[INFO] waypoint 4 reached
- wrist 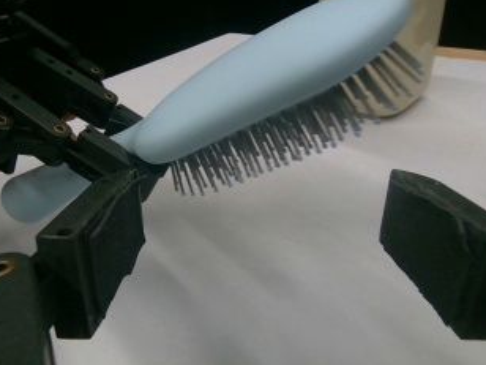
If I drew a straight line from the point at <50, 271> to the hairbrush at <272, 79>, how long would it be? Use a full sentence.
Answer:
The distance separating the point at <50, 271> and the hairbrush at <272, 79> is roughly 0.087 m.
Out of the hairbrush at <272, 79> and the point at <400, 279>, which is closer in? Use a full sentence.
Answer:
Depth-wise, of the hairbrush at <272, 79> and the point at <400, 279>, the nearer is the hairbrush at <272, 79>.
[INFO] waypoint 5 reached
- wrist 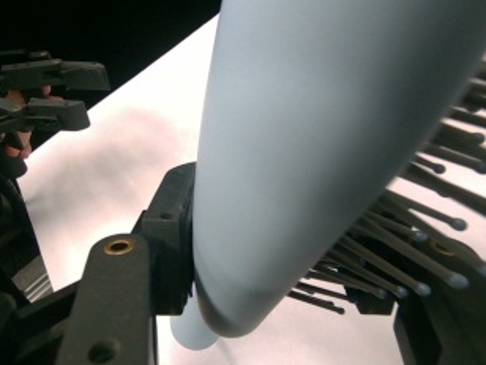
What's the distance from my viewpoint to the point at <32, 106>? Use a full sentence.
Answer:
From the look of it, the point at <32, 106> is 0.249 m from the camera.
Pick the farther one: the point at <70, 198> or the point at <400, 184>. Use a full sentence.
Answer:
Out of the point at <70, 198> and the point at <400, 184>, the one further from the camera is the point at <70, 198>.
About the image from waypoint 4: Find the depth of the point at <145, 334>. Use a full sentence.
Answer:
The point at <145, 334> lies at roughly 0.164 m from the camera.
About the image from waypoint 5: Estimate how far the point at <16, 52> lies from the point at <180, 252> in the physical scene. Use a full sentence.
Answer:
The estimated distance from the point at <16, 52> to the point at <180, 252> is 0.317 m.
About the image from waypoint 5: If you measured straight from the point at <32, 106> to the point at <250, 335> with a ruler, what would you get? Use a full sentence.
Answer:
In the real scene, the point at <32, 106> and the point at <250, 335> are separated by 0.224 m, point to point.
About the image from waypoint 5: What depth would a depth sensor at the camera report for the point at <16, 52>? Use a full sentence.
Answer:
The distance between the lens and the point at <16, 52> is 0.298 m.
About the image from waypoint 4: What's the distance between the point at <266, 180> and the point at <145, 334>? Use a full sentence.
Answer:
The estimated distance from the point at <145, 334> to the point at <266, 180> is 0.132 m.
